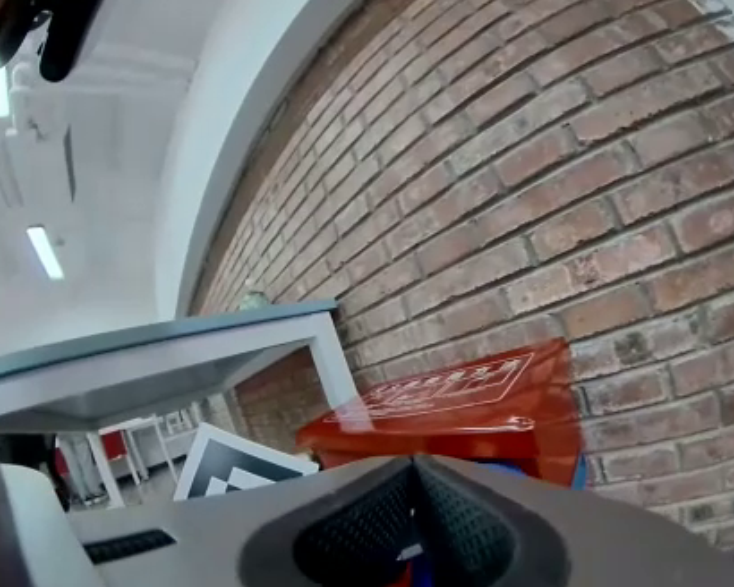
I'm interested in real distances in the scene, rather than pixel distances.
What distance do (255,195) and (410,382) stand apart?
92.5 cm

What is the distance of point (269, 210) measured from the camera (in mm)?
908

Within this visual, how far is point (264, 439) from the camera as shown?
3.930ft

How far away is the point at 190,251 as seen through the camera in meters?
1.415

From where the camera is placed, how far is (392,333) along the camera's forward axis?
541mm

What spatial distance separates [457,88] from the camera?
1.316ft

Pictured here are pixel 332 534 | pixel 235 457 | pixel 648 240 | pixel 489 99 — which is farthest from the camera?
pixel 489 99

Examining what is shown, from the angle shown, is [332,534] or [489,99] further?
[489,99]

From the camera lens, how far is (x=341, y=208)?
63.5 cm

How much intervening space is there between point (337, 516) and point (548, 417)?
0.593ft

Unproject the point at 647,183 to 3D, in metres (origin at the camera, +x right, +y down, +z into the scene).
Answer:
(0.338, -0.149, 0.220)

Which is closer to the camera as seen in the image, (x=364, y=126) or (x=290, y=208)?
(x=364, y=126)

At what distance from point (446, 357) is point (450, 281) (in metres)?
0.133

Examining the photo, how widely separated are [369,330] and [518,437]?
0.461 meters

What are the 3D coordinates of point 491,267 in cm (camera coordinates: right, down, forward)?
(18.8, -4.2, 38.4)

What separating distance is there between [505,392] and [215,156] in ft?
3.819

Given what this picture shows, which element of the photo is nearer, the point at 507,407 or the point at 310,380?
the point at 507,407

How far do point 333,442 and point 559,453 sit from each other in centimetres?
24.9

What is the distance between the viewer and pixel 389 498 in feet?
0.266

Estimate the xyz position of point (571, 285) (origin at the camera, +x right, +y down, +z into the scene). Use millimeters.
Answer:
(272, -16, 300)

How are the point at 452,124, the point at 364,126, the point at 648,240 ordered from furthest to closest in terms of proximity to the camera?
the point at 364,126
the point at 452,124
the point at 648,240

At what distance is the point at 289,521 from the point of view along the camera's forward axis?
0.055 metres

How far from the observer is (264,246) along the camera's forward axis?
95.5 cm
